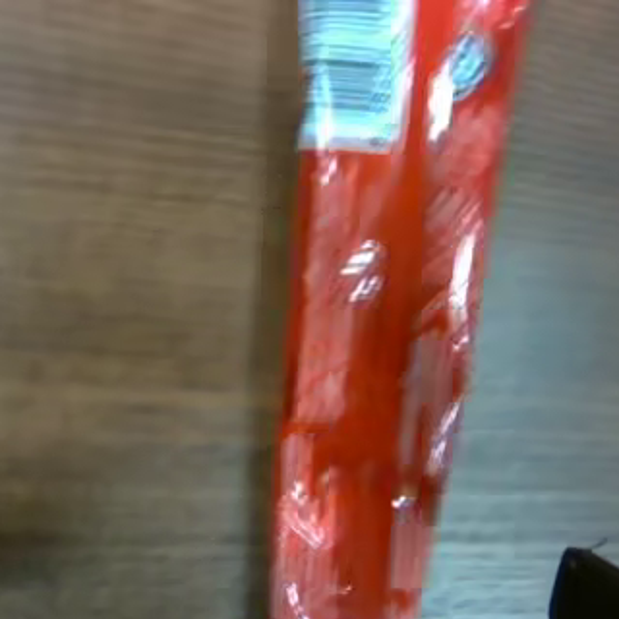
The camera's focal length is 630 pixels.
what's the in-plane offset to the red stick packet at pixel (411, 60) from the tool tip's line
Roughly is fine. Right: 1 inch and up: 3 inches.
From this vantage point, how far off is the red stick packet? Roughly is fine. 4 inches.
